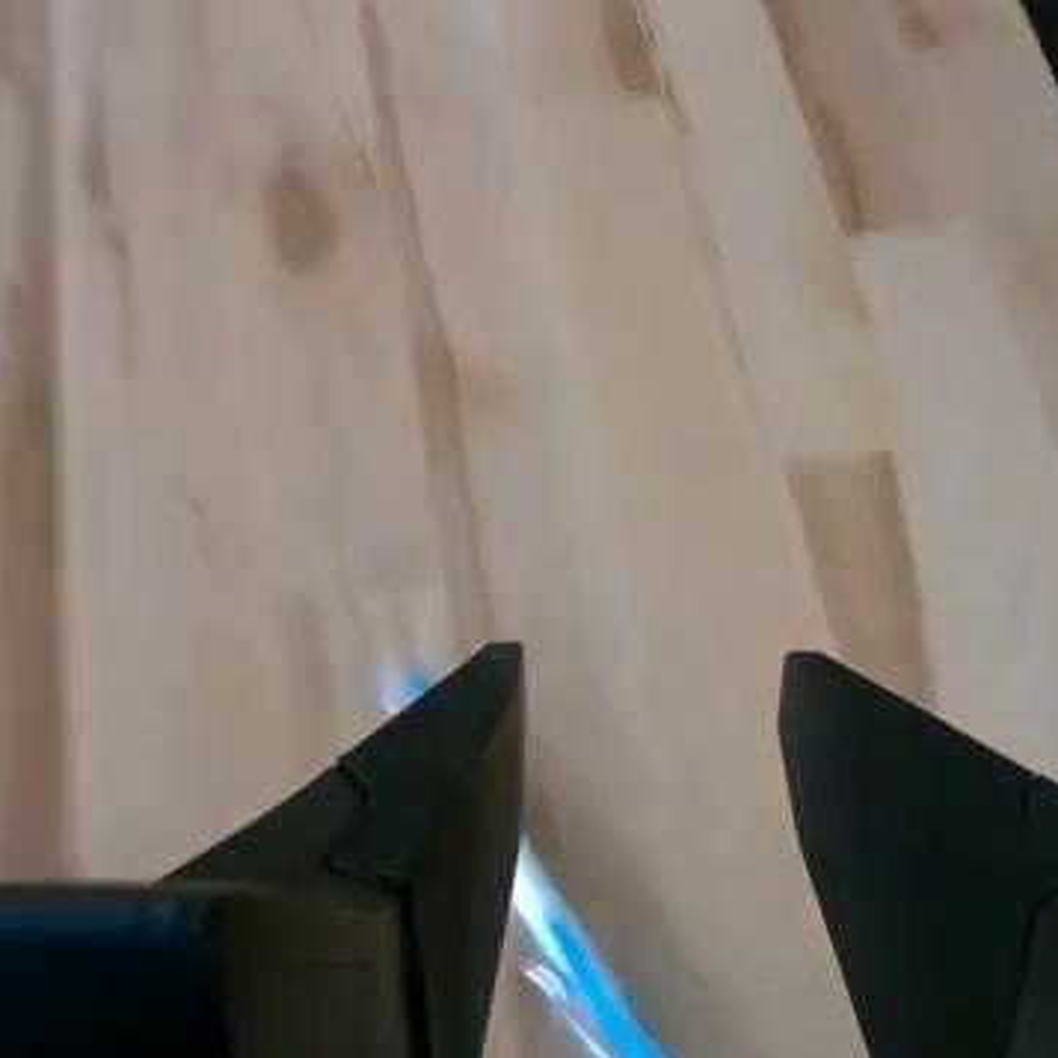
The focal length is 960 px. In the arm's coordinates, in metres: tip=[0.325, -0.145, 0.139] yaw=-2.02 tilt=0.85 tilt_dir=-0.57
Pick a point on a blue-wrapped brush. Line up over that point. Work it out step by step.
Blue-wrapped brush: pixel (552, 949)
Where the gripper would land: (548, 878)
Gap right in the picture: about 0.001 m
Gap up in the picture: about -0.014 m
Picture right, in the arm's axes = (cos(yaw), sin(yaw)) = (cos(-2.02), sin(-2.02)) = (-0.434, -0.901)
Picture up, in the arm's axes = (-sin(yaw), cos(yaw)) = (0.901, -0.434)
Move = gap right * picture right + gap up * picture up = 0.001 * (-0.434, -0.901) + (-0.014) * (0.901, -0.434) = (-0.013, 0.005) m
Target = tip + move = (0.325, -0.145) + (-0.013, 0.005) = (0.312, -0.140) m
Distance to move = sqrt((-0.013)^2 + 0.005^2) = 0.014 m
Already lined up (within 0.02 m)? 0.014 < 0.02, so yes
